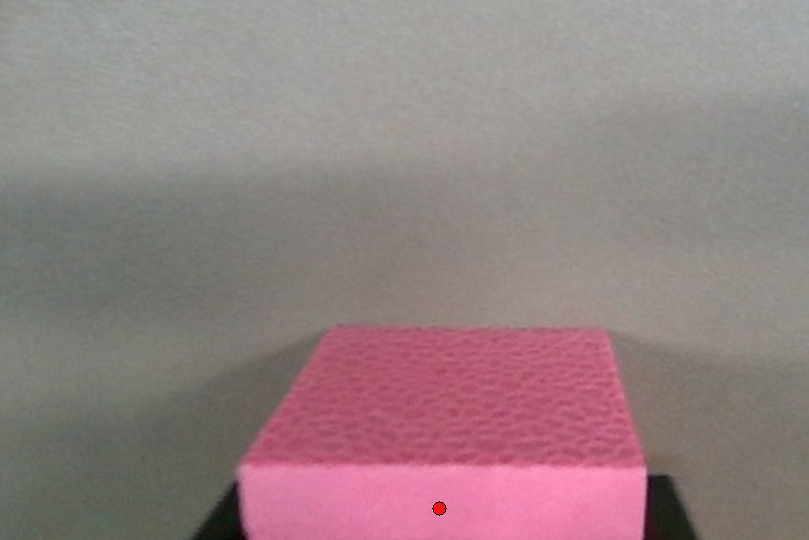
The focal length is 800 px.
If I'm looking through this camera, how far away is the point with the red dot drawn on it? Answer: 11.7 cm from the camera.
